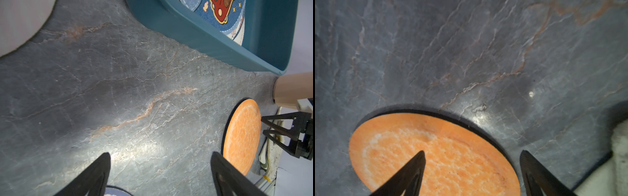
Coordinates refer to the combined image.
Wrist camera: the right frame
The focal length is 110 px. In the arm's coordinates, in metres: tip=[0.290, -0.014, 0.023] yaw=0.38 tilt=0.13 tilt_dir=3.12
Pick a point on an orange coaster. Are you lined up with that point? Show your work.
Orange coaster: pixel (395, 152)
Spot straight below the gripper: (473, 150)
Error right in the image ≈ -0.085 m
Error up in the image ≈ -0.016 m
Image right, in the arm's axes = (cos(yaw), sin(yaw)) = (cos(0.38), sin(0.38)) = (0.929, 0.371)
Image up, in the arm's axes = (-sin(yaw), cos(yaw)) = (-0.371, 0.929)
Move = error right · image right + error up · image up = -0.085 · (0.929, 0.371) + (-0.016) · (-0.371, 0.929) = (-0.073, -0.046) m
Goal = tip + move = (0.290, -0.014) + (-0.073, -0.046) = (0.217, -0.060) m
Distance to move = √((-0.073)² + (-0.046)²) = 0.086 m
Lined up (within 0.02 m)? 0.086 ≥ 0.02, so no
